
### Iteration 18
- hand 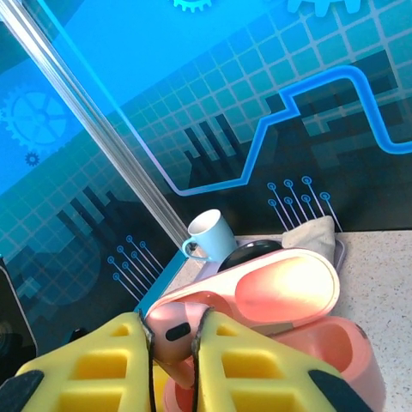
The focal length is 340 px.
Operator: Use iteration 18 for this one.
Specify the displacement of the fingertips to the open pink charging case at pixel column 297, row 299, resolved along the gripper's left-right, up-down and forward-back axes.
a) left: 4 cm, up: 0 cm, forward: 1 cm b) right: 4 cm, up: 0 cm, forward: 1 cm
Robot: b)

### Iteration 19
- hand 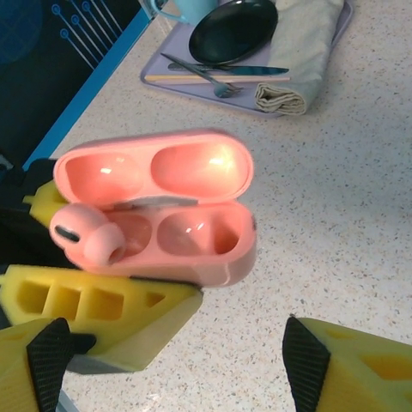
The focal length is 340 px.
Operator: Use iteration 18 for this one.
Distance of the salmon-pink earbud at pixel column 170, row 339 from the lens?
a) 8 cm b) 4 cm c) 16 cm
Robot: a)
